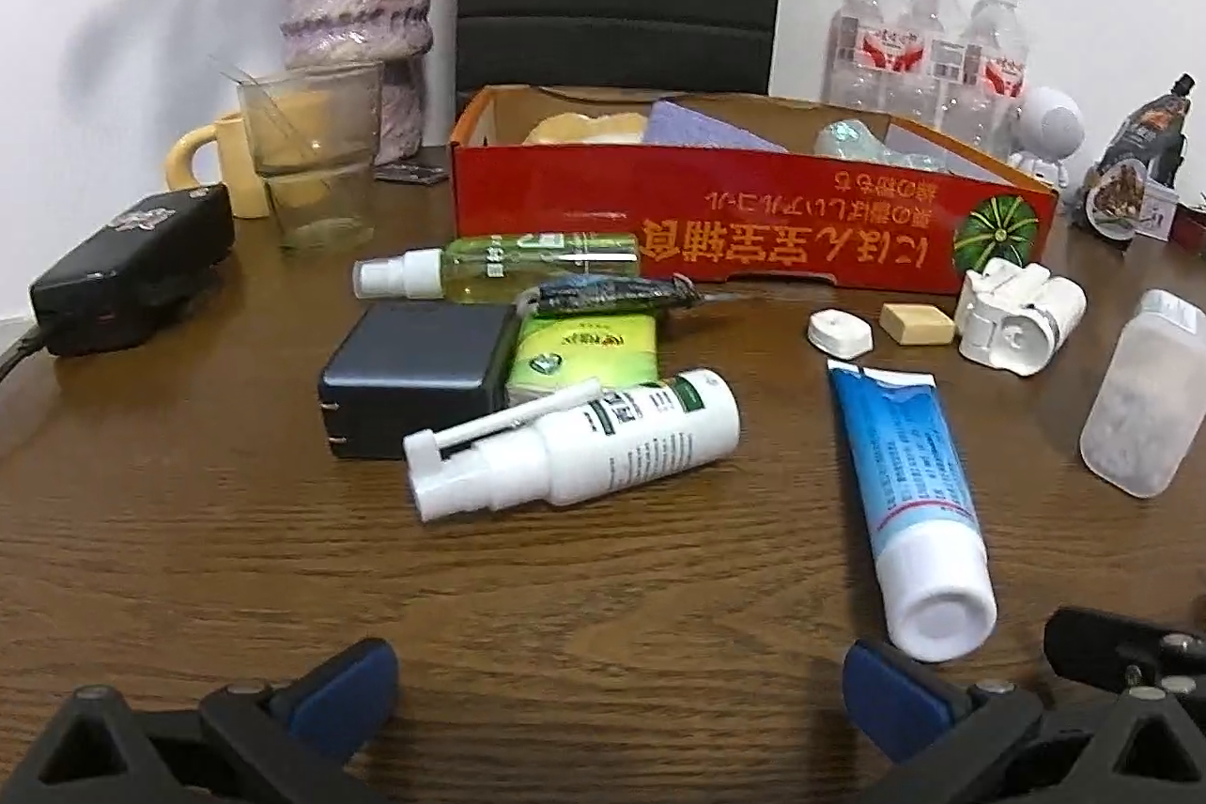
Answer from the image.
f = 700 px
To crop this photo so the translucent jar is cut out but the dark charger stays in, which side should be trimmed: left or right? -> right
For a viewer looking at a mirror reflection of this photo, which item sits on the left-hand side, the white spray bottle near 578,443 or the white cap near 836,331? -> the white cap
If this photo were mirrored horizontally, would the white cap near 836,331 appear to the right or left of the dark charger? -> left
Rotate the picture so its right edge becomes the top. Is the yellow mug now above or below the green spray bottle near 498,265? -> below
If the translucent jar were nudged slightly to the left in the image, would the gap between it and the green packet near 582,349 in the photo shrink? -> yes
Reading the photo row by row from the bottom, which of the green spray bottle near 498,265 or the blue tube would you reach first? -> the blue tube
